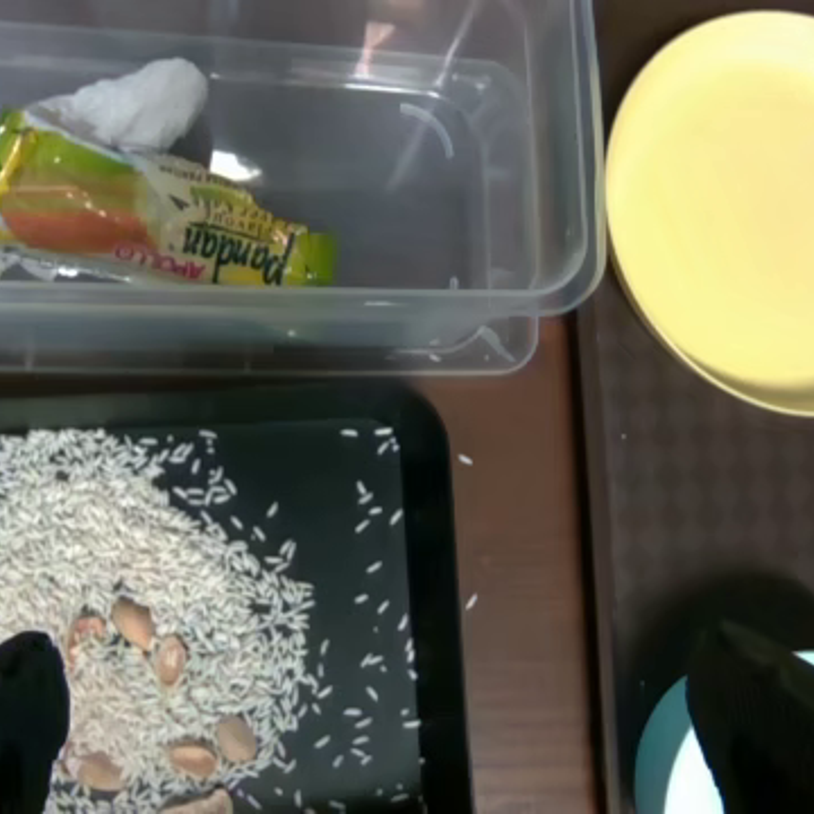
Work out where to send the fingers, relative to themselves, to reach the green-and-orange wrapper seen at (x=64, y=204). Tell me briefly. 10.7 cm to the left, 2.3 cm up and 19.2 cm forward.
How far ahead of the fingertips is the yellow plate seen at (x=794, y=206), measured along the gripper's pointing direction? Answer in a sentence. It's 27.9 cm.
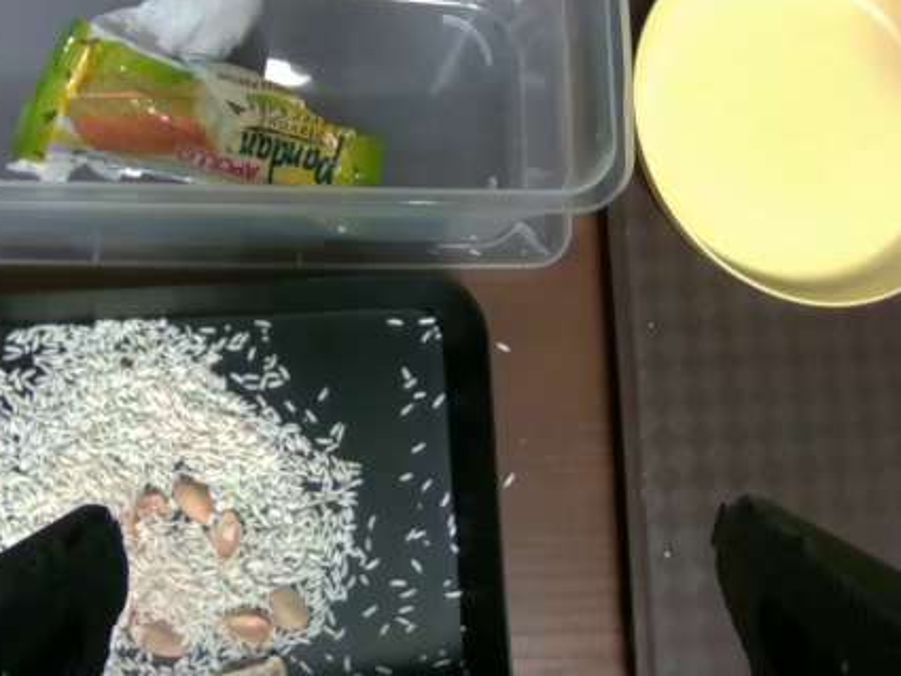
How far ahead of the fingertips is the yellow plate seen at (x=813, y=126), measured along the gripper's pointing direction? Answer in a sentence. It's 27.6 cm.
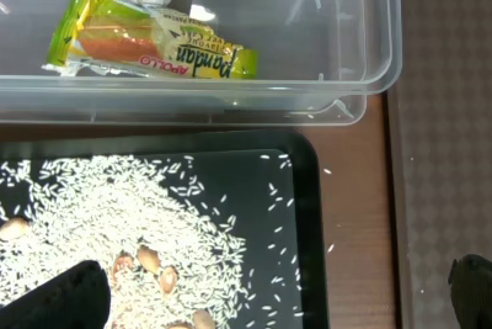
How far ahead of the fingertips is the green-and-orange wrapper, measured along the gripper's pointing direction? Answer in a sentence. It's 20.4 cm.
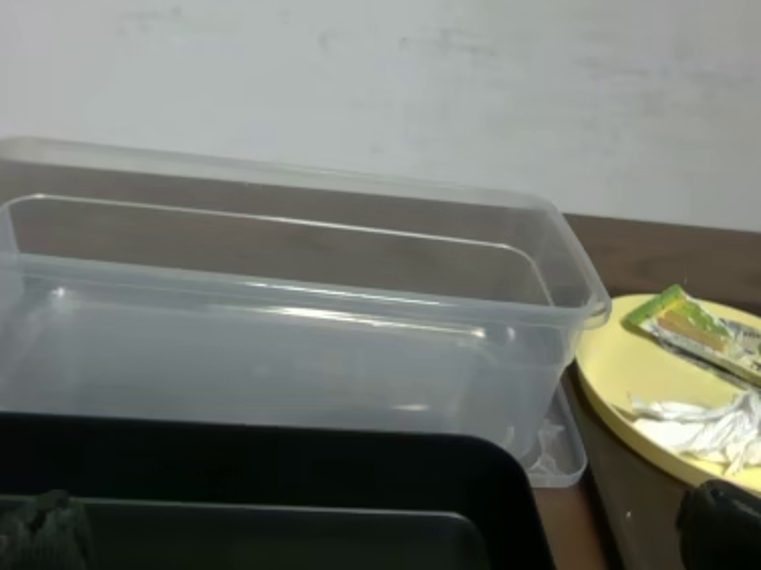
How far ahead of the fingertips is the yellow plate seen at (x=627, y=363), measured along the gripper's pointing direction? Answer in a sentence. It's 29.0 cm.
